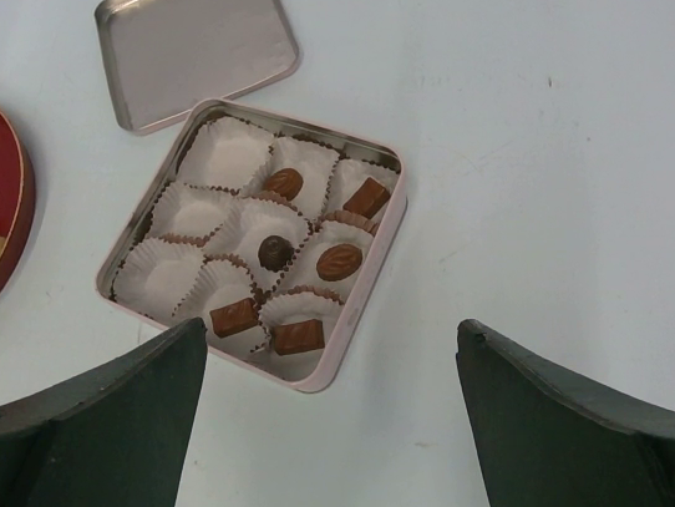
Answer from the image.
Prompt: Tell me if the surface at [563, 251] is nearer to the camera than 70 cm.
1. Yes
2. No
Response: 1. Yes

Prompt: What's the distance between the surface at [372, 325] and the square metal tin near [391, 233]?
1. 7.0 cm
2. 11.3 cm
Response: 1. 7.0 cm

Prompt: Depth of the square metal tin near [391, 233] from the viewer?
1. 19.2 cm
2. 36.5 cm
3. 132.3 cm
4. 69.5 cm
Response: 2. 36.5 cm

